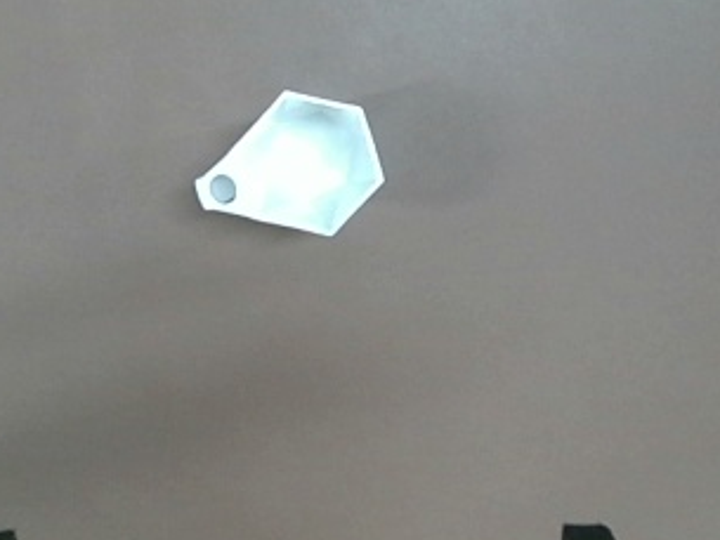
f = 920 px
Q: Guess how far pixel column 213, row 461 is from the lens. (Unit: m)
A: About 0.665 meters from the camera.
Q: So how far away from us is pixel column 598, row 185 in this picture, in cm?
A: Around 62.6 centimeters.
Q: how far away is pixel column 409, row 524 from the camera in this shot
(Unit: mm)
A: I'd say 676 millimeters.
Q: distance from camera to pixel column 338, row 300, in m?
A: 0.642 meters.
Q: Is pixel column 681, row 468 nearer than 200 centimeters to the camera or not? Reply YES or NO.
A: YES
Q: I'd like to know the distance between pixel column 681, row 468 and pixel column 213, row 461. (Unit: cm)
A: It comes to 33.7 centimeters.
